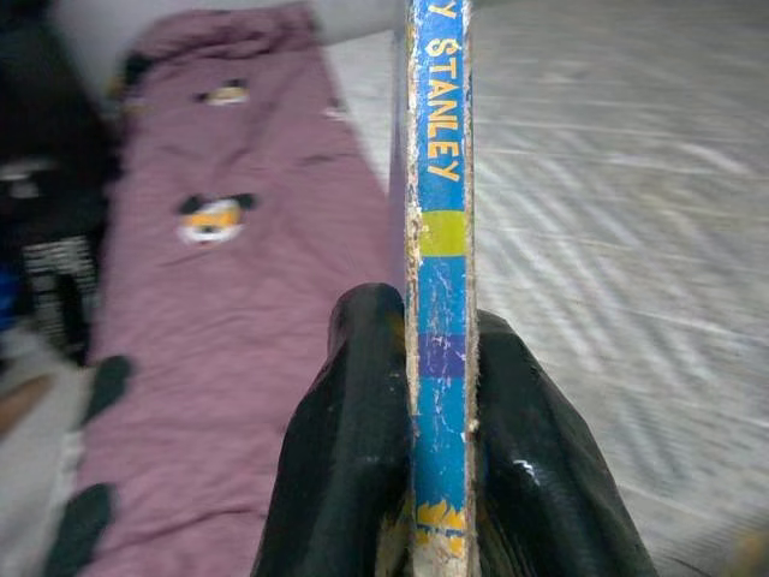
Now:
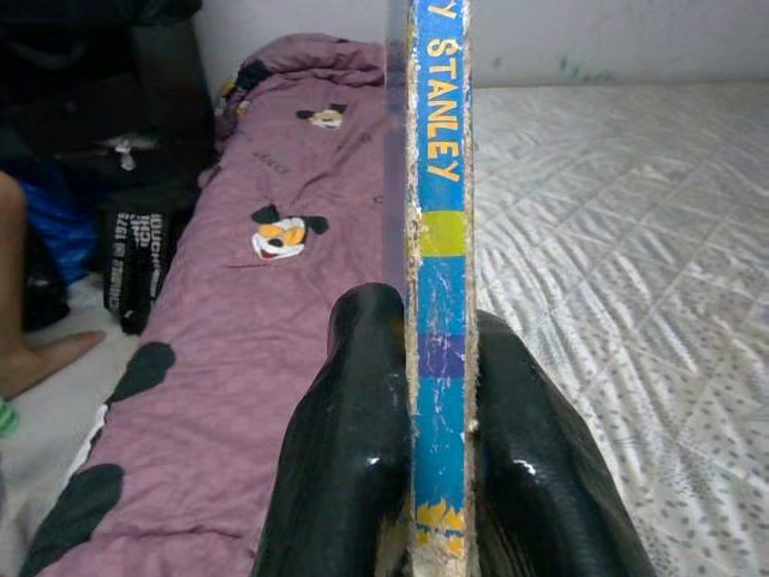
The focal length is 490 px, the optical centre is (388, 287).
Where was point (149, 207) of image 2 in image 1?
[59, 232]
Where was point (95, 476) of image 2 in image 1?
[87, 499]
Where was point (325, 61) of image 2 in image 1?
[209, 38]
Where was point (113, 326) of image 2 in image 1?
[58, 364]
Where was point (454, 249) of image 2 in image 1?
moved
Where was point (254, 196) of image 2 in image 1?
[172, 190]
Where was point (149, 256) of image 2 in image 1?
[73, 283]
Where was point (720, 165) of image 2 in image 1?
[615, 56]
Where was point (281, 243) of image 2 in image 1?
[215, 228]
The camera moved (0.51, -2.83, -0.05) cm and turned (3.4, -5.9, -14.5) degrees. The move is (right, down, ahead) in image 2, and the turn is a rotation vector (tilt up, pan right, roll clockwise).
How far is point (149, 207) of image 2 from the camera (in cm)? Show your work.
Match in image 1: (59, 232)
Lens distortion: small
Corrected for the turn = (59, 232) rotated by (-3.4, 5.9, 14.5) degrees = (148, 194)
Shift in y = 194 - 207 = -13 px
Pixels from centre = 194 - 287 = -93 px
Depth = (focal length × move down - pixels from centre × move ahead) / shift = (490 × (-2.83) - (-93) × (-0.05)) / (-13) = (-1386.7 - 4.65) / (-13) = -1391.35 / (-13) = 107.0 cm
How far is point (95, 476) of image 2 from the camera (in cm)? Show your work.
Match in image 1: (87, 499)
Lens distortion: small
Corrected for the turn = (87, 499) rotated by (-3.4, 5.9, 14.5) degrees = (102, 446)
Shift in y = 446 - 476 = -30 px
Pixels from centre = 446 - 287 = 159 px
Depth = (focal length × move down - pixels from centre × move ahead) / shift = (490 × (-2.83) - 159 × (-0.05)) / (-30) = (-1386.7 - (-7.95)) / (-30) = -1378.75 / (-30) = 46.0 cm
